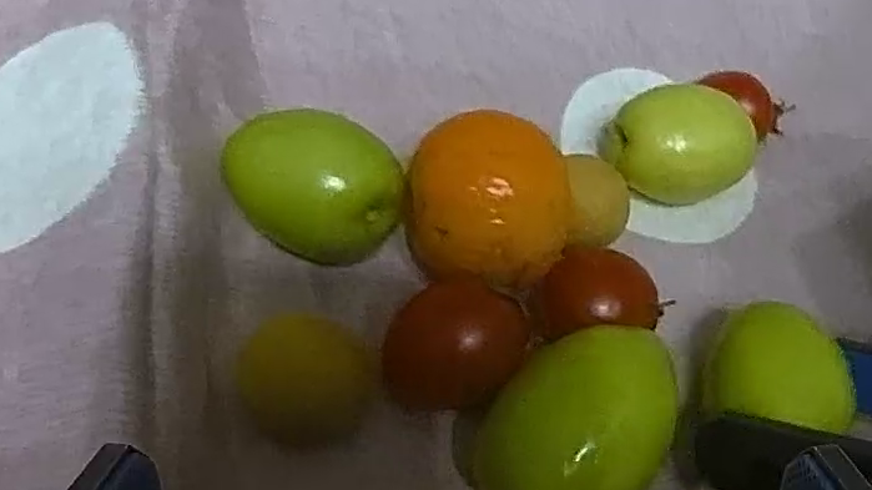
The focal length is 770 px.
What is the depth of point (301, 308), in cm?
17.5
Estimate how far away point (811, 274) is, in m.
0.218
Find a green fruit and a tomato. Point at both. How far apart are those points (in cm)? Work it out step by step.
Green fruit: pixel (571, 445), depth ≈ 14.3 cm
Tomato: pixel (460, 338), depth ≈ 15.6 cm
Difference across the image ≈ 2.9 cm
Depth difference = 15.6 - 14.3 = 1.3 cm
Total distance = √(difference across the image² + depth difference²) = √(2.9² + 1.3²) = 3.2 cm
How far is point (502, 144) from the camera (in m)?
0.173
